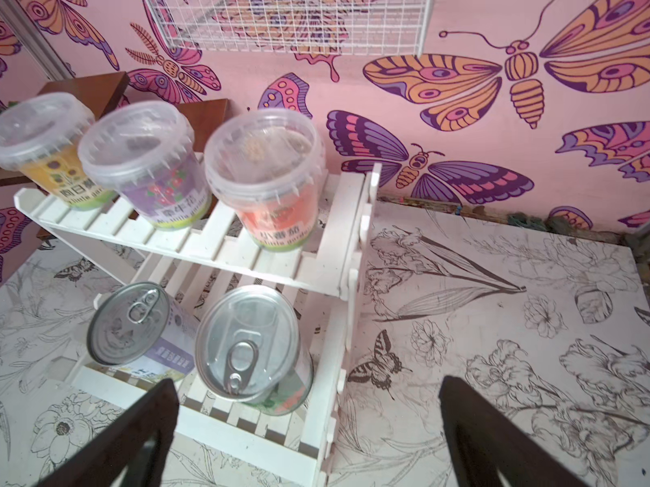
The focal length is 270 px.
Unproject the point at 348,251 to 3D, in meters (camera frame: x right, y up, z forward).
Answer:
(0.016, -0.005, 0.190)

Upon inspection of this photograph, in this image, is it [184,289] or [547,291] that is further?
[547,291]

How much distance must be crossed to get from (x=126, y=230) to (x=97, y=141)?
2.90 inches

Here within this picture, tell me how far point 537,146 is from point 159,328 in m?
0.567

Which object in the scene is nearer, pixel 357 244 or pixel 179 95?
pixel 357 244

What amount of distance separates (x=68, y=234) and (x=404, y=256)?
46.8 centimetres

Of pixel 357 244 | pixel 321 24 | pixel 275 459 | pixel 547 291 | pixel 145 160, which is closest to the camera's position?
pixel 145 160

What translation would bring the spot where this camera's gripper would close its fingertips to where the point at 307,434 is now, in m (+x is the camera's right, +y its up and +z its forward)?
(-0.012, -0.117, 0.162)

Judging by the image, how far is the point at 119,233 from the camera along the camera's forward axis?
0.216 metres

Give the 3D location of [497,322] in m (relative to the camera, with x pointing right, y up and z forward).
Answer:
(0.261, -0.112, 0.434)

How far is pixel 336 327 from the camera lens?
0.312m

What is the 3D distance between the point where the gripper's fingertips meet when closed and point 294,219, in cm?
9.3

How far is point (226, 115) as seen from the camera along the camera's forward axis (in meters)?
0.512

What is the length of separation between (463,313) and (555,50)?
13.66 inches

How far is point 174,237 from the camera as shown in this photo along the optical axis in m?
0.207

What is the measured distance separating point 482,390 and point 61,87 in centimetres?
81.6

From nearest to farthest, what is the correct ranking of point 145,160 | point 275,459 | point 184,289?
point 145,160 → point 275,459 → point 184,289

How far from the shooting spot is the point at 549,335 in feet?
1.384

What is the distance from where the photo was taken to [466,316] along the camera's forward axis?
1.449ft

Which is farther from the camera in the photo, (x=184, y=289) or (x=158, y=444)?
(x=184, y=289)

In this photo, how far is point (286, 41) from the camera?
43.2 cm

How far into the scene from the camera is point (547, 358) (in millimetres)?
406

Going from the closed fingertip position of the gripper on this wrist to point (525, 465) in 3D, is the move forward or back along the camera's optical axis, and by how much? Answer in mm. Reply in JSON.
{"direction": "back", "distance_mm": 32}

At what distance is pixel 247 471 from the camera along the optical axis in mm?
355

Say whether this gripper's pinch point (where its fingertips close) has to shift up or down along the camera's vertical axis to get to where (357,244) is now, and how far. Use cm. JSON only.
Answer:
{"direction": "up", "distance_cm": 4.9}

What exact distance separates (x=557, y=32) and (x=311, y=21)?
0.313m

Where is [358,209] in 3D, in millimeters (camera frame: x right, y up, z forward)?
(25, 24, 208)
